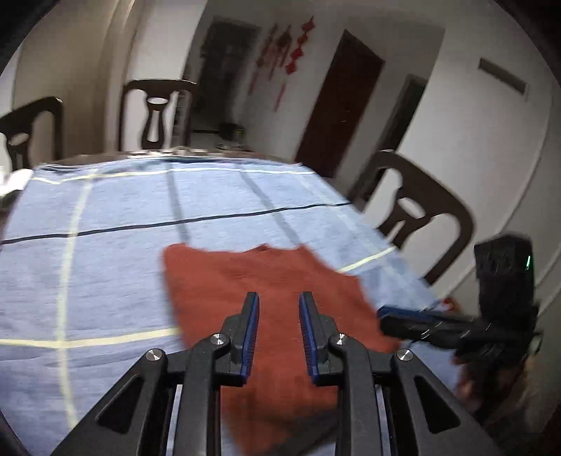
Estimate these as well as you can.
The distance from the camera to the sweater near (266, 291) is 225 millimeters.
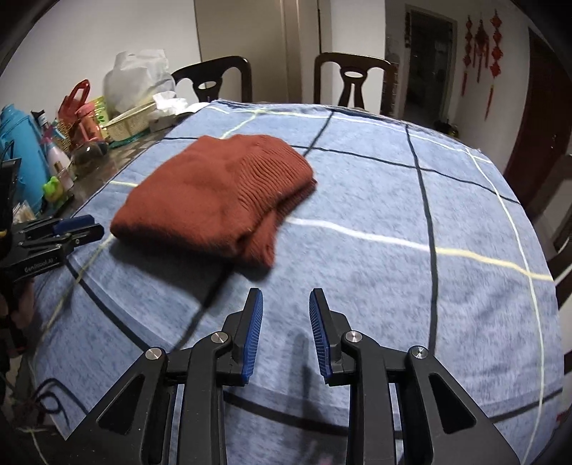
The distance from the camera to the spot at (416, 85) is 2378 millimeters.
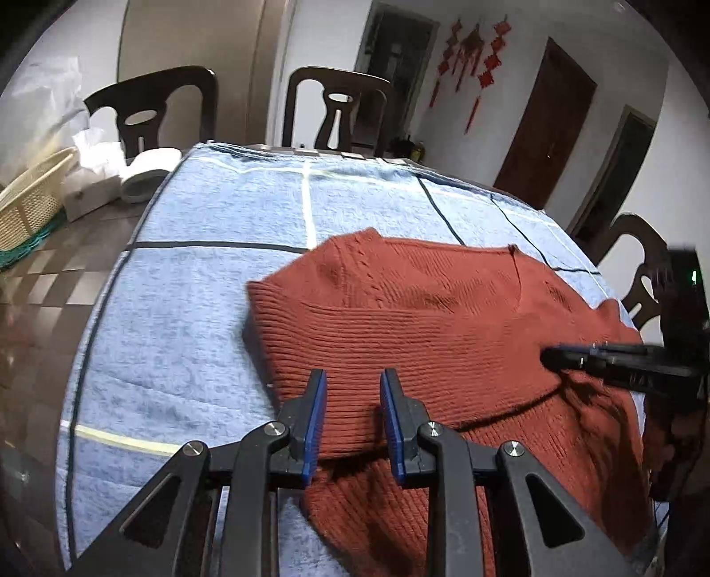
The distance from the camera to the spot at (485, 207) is 383 millimeters.
